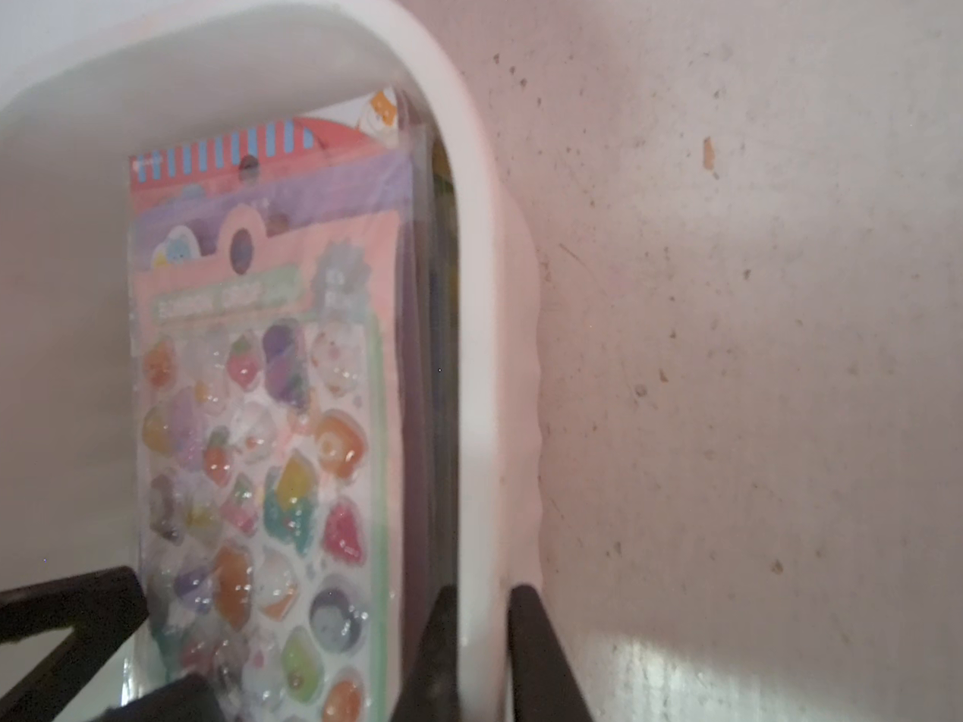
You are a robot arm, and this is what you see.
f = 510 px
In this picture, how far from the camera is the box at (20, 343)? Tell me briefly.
The distance from the camera to the box at (20, 343) is 15 centimetres.
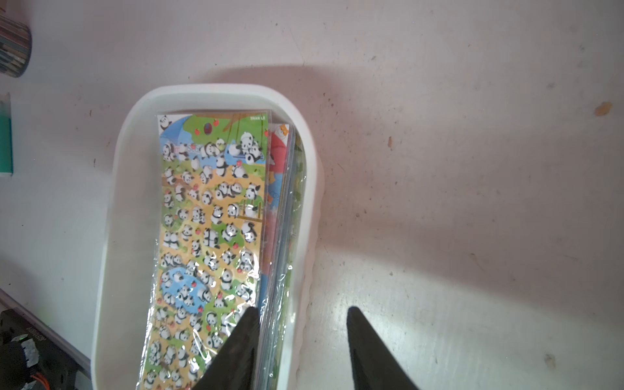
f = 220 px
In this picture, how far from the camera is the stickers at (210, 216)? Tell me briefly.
The distance from the camera to the stickers at (210, 216) is 17 centimetres.
